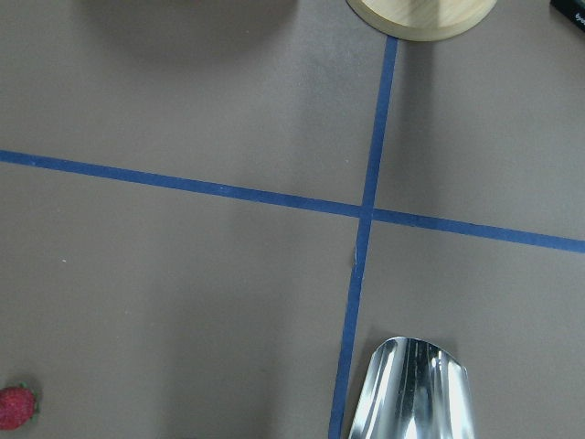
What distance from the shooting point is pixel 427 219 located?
347mm

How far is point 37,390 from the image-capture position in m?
0.34

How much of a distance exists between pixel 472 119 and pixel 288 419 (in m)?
0.29

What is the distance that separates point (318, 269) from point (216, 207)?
0.10 meters

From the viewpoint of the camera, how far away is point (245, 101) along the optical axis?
364 millimetres

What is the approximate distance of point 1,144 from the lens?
0.36m

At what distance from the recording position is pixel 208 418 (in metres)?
0.33

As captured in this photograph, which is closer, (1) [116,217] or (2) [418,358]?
(2) [418,358]

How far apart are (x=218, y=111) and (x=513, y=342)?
306 millimetres

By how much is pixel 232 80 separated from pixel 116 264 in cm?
18.5

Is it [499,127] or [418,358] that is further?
[499,127]

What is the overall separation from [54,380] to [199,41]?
307mm

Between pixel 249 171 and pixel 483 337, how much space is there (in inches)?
9.07

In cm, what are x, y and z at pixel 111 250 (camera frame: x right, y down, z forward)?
(-15.1, 2.7, 35.0)

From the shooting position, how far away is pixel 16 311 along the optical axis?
34.6cm

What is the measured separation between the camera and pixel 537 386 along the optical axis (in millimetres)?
328

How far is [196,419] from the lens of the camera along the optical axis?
332mm

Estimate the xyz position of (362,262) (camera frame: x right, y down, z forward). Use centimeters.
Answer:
(5.6, 3.6, 34.4)

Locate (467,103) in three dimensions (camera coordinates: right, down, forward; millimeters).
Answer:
(148, -97, 359)

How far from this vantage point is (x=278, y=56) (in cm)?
36.9
